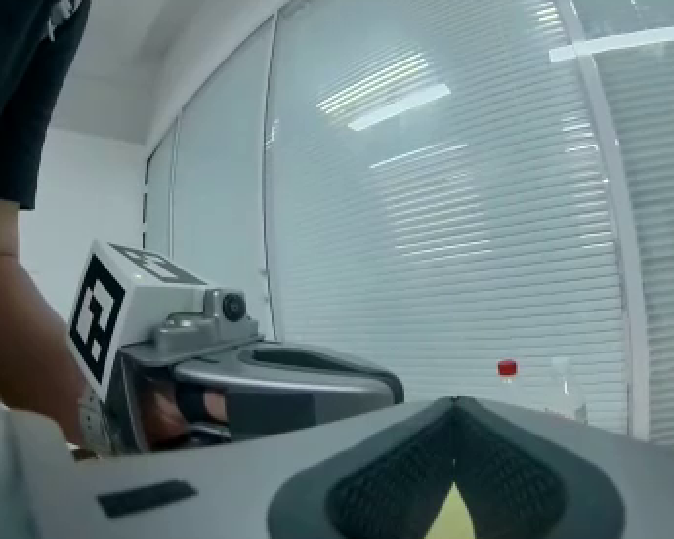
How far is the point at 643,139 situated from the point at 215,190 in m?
1.672

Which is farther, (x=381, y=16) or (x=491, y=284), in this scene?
(x=381, y=16)

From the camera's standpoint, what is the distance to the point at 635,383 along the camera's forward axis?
1.185 ft

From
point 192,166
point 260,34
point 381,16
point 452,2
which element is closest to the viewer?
point 452,2

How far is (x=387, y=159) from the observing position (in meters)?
0.792

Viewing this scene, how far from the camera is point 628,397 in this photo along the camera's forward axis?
381 mm

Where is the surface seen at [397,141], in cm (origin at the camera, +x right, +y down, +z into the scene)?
(15.0, -35.5, 76.7)

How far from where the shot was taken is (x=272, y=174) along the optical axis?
1166 millimetres

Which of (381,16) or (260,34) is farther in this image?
(260,34)

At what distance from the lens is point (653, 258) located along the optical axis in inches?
13.51

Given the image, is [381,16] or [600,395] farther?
[381,16]

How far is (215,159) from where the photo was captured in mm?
1526

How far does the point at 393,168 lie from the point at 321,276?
41.5 cm

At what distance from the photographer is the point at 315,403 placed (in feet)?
0.434

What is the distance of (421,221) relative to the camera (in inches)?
28.58

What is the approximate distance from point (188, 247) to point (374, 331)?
4.433 ft

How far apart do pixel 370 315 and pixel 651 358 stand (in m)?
0.718

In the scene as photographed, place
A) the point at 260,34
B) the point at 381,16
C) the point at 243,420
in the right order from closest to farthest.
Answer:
the point at 243,420 < the point at 381,16 < the point at 260,34

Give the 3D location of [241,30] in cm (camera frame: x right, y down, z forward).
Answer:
(-63.7, -129.2, 145.1)

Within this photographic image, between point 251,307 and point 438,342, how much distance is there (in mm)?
830

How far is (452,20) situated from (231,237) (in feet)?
3.926

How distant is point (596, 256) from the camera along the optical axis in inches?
17.05

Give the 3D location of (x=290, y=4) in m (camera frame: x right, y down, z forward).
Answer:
(-0.326, -1.226, 1.178)
